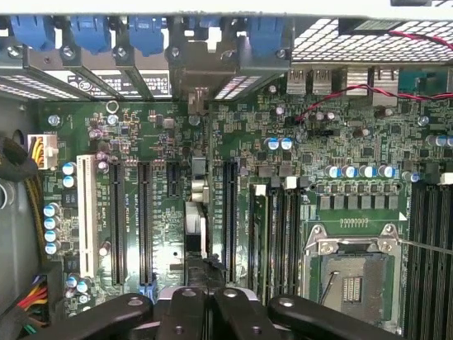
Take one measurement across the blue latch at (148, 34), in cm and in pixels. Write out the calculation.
True span ≈ 1.1 cm
Edges: (129, 36), (162, 34)
Span in the image = √((162 - 129)² + (36 - 34)²) = 33 px
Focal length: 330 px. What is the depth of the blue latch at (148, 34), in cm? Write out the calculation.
Distance from the camera = focal length × true span / span in the image = 330 × 1.1 / 33 = 11.0 cm
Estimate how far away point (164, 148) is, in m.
0.23
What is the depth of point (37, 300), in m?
0.21
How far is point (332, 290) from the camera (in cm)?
24.4
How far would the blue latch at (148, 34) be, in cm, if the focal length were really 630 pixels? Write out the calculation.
Distance from the camera = focal length × true span / span in the image = 630 × 1.1 / 33 = 21.0 cm
